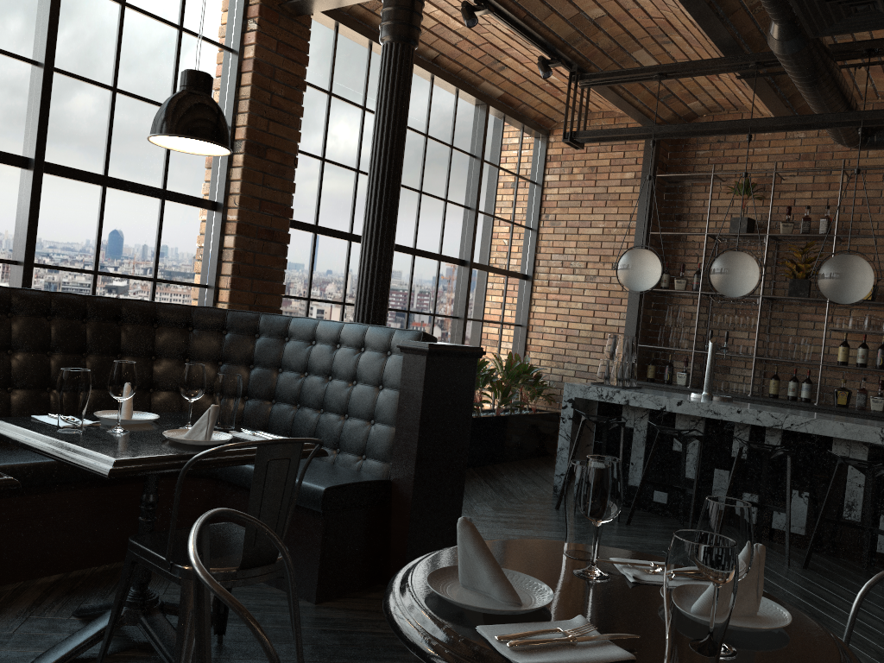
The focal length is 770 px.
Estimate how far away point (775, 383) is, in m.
7.068
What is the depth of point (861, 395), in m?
6.639
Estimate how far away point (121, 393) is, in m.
2.594
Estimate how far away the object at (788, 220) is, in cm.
712.1
